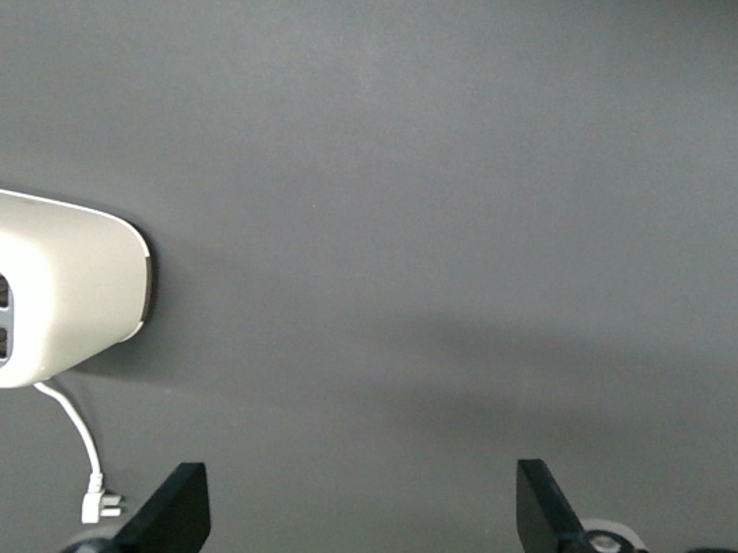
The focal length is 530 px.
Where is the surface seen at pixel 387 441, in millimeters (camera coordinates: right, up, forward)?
(20, -181, 574)

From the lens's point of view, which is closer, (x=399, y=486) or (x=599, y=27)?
(x=599, y=27)

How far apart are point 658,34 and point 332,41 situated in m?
0.294

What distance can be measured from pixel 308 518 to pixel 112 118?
476 mm

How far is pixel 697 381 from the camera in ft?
1.711

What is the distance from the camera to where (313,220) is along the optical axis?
53.5 centimetres

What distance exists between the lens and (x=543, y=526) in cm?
11.9

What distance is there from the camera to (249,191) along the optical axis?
53.7 cm

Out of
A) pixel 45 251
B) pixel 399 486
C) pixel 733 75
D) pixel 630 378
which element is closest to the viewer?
pixel 45 251

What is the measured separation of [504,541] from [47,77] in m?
0.683

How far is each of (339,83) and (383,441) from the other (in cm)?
37.1

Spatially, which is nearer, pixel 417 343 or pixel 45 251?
pixel 45 251

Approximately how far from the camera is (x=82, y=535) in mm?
642

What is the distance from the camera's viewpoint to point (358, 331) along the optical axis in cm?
55.3

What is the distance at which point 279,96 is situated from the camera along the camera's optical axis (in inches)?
20.30

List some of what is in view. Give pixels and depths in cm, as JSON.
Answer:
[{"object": "white toaster", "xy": [47, 290], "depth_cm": 41.0}]

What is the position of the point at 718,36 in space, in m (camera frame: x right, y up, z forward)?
(0.312, 0.215, 0.460)

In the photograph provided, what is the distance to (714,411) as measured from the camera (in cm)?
52.5
